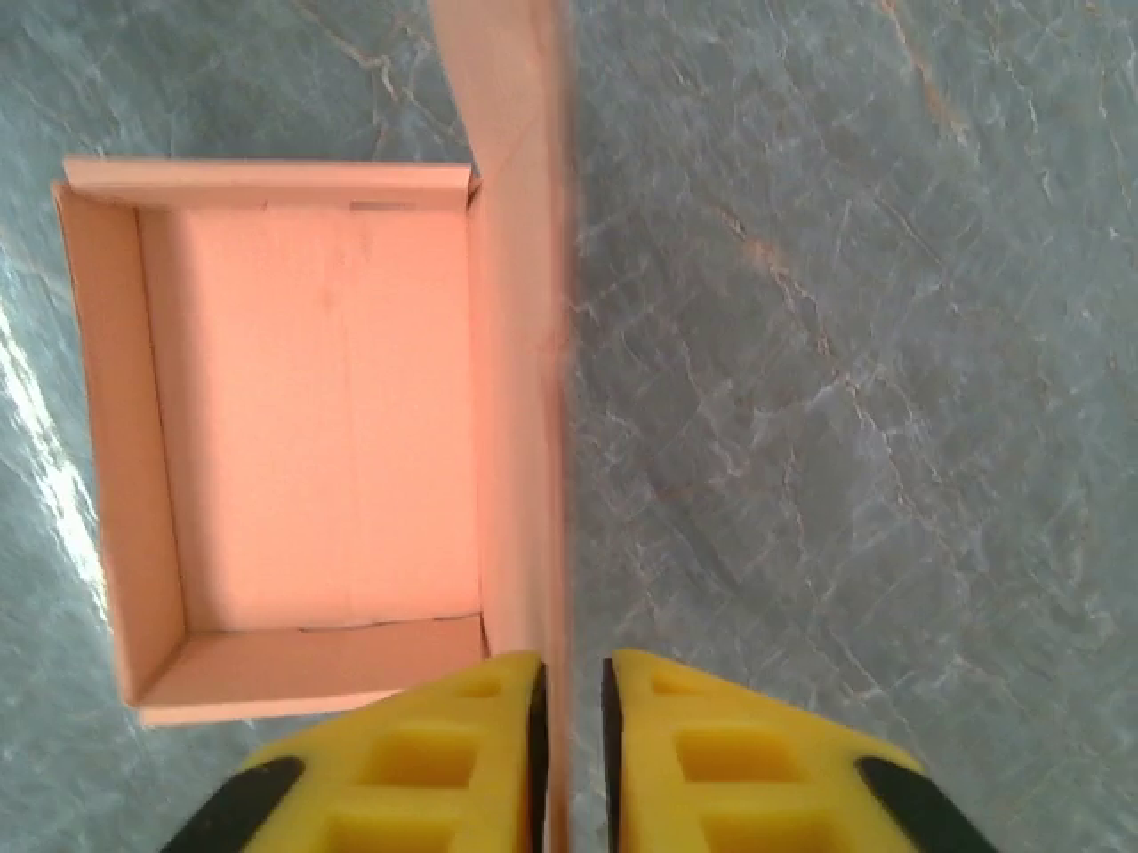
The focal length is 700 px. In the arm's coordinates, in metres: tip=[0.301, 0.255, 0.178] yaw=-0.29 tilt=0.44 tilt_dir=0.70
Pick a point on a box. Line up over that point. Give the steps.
Box: at (326, 345)
Going straight down, the gripper lands at: (467, 486)
Offset right in the image ~ -0.045 m
Offset up in the image ~ 0.048 m
Image right, in the arm's axes = (cos(yaw), sin(yaw)) = (cos(-0.29), sin(-0.29)) = (0.958, -0.286)
Image up, in the arm's axes = (-sin(yaw), cos(yaw)) = (0.286, 0.958)
Move = offset right * image right + offset up * image up = -0.045 * (0.958, -0.286) + 0.048 * (0.286, 0.958) = (-0.029, 0.059) m
Target = tip + move = (0.301, 0.255) + (-0.029, 0.059) = (0.272, 0.314) m
Distance to move = sqrt((-0.029)**2 + 0.059**2) = 0.066 m
Already lined up (within 0.02 m)? 0.066 >= 0.02, so no
